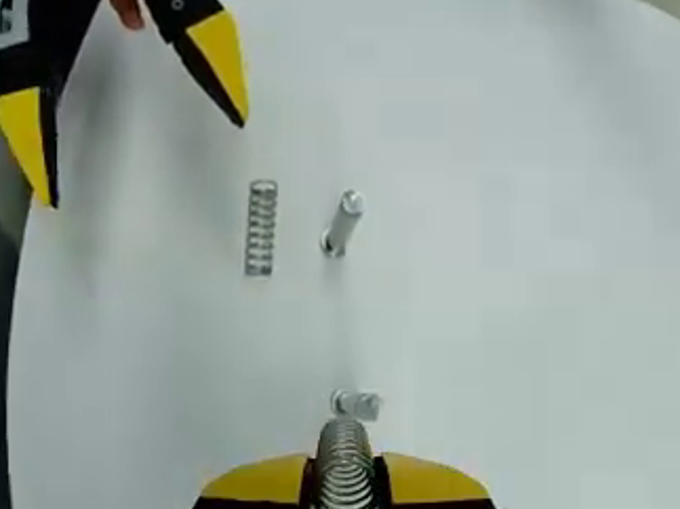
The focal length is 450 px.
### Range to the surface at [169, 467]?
It's 19.5 cm away.

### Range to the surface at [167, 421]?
It's 20.3 cm away.

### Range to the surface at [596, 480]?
It's 22.4 cm away.

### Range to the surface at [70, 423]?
It's 19.3 cm away.

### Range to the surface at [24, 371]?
It's 19.7 cm away.

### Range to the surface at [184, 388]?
It's 21.0 cm away.

